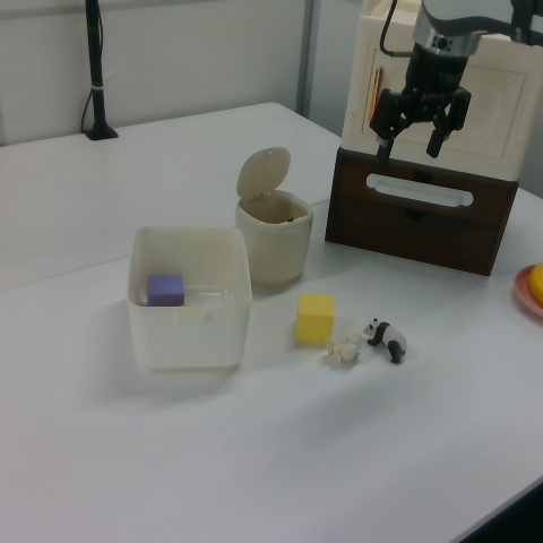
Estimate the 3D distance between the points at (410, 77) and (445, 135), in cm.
11.9
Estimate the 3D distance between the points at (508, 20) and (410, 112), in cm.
26.6
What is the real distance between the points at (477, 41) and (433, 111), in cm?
11.6
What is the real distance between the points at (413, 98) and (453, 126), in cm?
10.4
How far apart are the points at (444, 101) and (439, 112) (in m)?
0.018
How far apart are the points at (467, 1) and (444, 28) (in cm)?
4.7
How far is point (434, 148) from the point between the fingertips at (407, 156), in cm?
4.5
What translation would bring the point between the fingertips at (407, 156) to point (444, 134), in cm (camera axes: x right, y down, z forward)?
5.1, -3.1, -1.1
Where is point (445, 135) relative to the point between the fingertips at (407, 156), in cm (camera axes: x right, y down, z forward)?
5.3, -3.0, -1.1
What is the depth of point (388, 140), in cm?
97.7
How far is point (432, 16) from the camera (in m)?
0.762
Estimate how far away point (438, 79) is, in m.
0.913
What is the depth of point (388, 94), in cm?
93.5
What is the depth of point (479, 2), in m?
0.715
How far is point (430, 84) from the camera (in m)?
0.919
